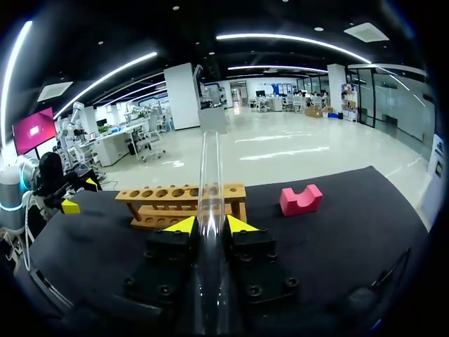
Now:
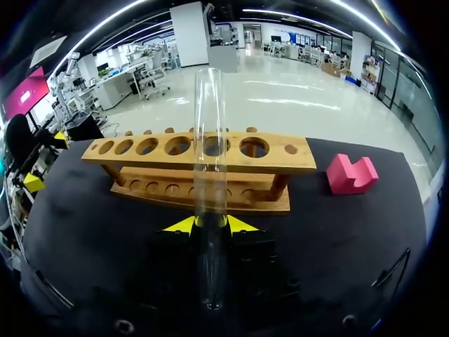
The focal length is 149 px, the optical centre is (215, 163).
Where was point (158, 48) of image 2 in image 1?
[154, 110]
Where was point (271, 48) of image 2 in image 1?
[256, 104]
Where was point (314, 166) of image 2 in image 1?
[244, 195]
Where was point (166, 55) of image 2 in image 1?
[161, 117]
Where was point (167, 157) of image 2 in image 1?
[174, 198]
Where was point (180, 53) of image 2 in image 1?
[174, 115]
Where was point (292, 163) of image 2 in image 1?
[232, 195]
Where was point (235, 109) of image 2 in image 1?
[226, 170]
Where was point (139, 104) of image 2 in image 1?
[137, 165]
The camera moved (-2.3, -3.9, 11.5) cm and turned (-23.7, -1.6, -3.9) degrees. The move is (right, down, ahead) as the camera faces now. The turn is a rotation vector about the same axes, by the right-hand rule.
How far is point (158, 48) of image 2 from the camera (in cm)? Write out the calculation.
Same point in image 1: (154, 110)
Lens distortion: too large to triangulate
Depth ≈ 346.5 cm
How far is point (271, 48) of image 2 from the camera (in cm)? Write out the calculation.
Same point in image 1: (256, 104)
Lens distortion: too large to triangulate
Depth ≈ 418.7 cm
